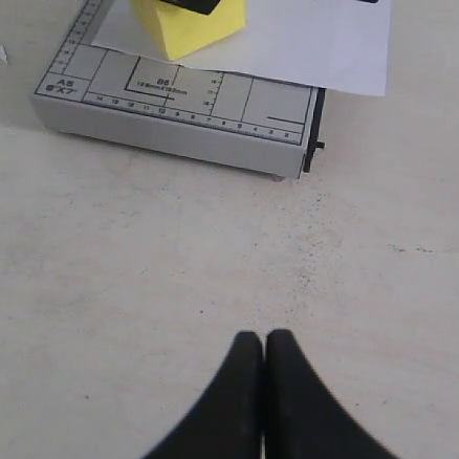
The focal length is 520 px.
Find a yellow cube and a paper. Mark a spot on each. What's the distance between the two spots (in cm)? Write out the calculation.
Yellow cube: pixel (180, 30), depth ≈ 34.1 cm
Paper: pixel (327, 44), depth ≈ 36.8 cm
Gap across the image ≈ 10.0 cm
Depth gap = 36.8 - 34.1 = 2.7 cm
Straight-line distance = √(gap across the image² + depth gap²) = √(10.0² + 2.7²) = 10.4 cm
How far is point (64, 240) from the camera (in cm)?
32.0
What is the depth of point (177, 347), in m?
0.29
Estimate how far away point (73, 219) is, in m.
0.33
